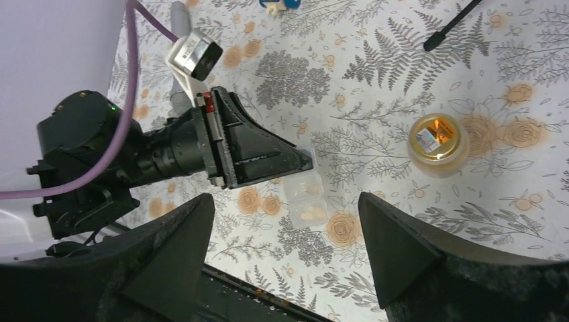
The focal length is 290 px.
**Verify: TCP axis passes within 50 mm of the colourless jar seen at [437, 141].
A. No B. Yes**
A. No

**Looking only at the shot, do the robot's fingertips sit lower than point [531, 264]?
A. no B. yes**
A. no

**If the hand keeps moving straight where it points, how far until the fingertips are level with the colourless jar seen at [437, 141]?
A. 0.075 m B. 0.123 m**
A. 0.075 m

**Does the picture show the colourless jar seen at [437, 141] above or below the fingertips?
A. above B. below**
A. above

